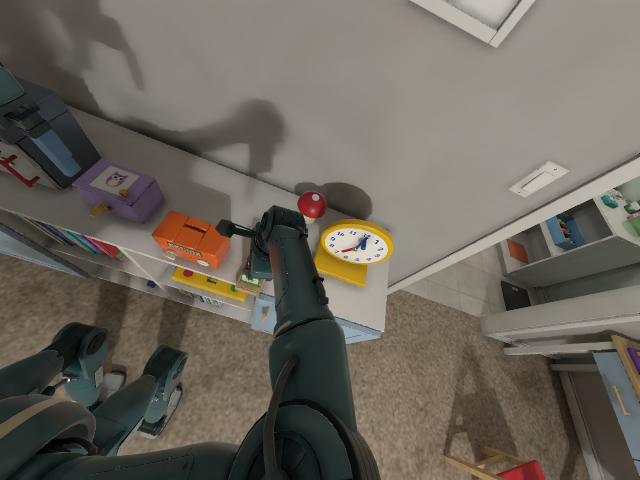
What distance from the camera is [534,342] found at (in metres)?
1.694

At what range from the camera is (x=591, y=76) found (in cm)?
45.1

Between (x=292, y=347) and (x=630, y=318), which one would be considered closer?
(x=292, y=347)

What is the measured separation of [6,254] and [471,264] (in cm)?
311.0

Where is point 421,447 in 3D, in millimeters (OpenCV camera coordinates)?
(580, 1185, 1286)

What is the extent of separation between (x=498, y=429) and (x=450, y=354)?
0.492m

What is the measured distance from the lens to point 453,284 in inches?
75.62

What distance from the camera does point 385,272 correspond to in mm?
872

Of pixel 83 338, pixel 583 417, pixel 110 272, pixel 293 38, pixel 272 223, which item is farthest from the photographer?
pixel 583 417

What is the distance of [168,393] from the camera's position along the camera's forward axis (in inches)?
31.67

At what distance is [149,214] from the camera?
69.8cm

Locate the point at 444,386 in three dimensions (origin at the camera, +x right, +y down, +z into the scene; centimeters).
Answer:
(82.3, 96.9, 148.9)

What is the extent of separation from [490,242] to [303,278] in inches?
37.23

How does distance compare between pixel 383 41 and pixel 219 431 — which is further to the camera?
pixel 219 431

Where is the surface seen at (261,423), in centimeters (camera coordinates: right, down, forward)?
(-3.9, 12.3, 15.0)

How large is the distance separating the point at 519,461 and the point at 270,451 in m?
1.812

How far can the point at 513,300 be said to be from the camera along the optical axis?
2007 mm

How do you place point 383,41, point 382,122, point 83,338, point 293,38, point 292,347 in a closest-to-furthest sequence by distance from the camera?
point 292,347, point 383,41, point 293,38, point 382,122, point 83,338

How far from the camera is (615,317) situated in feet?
3.757

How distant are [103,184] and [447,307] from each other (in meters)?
2.106

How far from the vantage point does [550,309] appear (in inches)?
55.35

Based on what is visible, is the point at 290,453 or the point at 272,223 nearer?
the point at 290,453

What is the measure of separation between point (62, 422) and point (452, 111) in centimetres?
84.2
